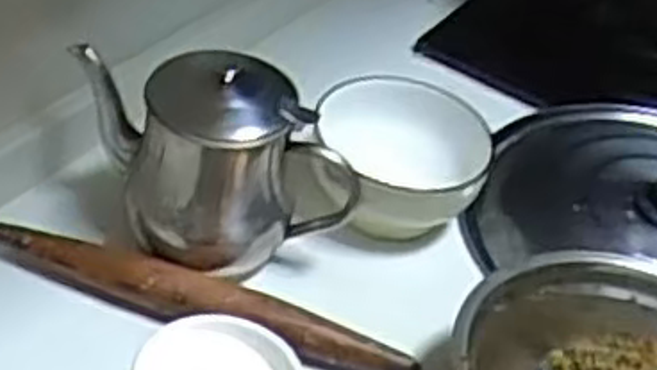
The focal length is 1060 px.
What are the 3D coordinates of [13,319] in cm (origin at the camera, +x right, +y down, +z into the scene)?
(-22.6, 9.7, 74.7)

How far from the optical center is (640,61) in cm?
103.0

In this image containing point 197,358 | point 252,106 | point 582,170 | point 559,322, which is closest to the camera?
point 197,358

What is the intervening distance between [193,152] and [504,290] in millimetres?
218

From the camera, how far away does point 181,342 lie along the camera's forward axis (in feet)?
2.05

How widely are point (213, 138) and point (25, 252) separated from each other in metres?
0.17

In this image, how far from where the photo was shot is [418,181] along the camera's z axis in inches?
37.04

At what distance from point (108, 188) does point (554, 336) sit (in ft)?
1.10

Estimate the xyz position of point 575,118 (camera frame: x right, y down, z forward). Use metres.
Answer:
(0.210, -0.057, 0.939)

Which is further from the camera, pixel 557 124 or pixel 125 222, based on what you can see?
pixel 557 124

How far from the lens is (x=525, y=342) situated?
2.533 ft

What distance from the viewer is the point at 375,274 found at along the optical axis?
2.619 ft

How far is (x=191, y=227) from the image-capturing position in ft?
2.39

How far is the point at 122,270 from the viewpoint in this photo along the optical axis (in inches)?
28.12

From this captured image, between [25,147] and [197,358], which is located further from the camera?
[25,147]

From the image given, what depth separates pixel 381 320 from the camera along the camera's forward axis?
791 mm

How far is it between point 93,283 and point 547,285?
305 millimetres

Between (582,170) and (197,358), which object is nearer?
(197,358)

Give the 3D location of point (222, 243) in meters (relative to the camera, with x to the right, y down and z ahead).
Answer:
(-0.074, 0.041, 0.733)

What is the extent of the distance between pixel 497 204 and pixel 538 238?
0.148ft

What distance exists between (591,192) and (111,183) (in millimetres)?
373

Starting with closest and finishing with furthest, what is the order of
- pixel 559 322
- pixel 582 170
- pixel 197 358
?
pixel 197 358 < pixel 559 322 < pixel 582 170

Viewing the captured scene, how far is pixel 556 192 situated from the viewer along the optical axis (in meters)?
0.85
